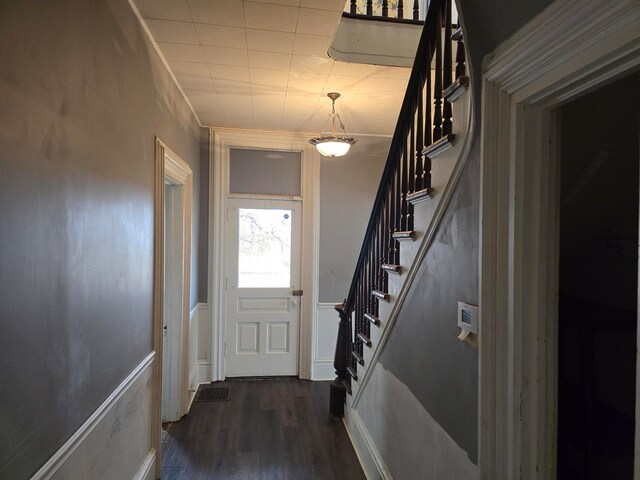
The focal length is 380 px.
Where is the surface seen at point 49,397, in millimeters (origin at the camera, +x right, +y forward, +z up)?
(-807, 1132, -470)

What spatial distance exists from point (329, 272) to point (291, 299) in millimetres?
496

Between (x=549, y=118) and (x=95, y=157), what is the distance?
149 cm

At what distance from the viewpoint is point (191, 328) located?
3.54 m

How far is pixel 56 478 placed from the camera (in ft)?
3.84

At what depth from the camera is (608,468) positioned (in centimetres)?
148

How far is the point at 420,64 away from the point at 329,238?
249 cm

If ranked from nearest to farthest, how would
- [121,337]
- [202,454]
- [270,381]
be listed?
[121,337] < [202,454] < [270,381]

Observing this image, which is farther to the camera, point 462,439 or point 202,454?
point 202,454

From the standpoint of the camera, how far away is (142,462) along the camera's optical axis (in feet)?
6.91

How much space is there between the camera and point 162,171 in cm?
229

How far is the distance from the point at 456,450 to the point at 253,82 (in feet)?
8.07

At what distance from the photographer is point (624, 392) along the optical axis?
55.7 inches

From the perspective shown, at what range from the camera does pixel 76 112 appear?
126cm

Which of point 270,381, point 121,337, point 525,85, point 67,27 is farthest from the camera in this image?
point 270,381

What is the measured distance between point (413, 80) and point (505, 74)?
2.64 ft

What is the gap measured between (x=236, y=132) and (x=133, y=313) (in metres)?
2.41

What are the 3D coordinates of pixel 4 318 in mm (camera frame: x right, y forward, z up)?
(-766, 922, -191)

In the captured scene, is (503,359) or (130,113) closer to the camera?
(503,359)

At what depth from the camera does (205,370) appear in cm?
385

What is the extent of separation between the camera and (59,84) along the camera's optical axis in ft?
3.76

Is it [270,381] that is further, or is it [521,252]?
[270,381]

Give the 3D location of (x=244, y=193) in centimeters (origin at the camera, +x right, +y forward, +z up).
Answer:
(-78, 391, 48)
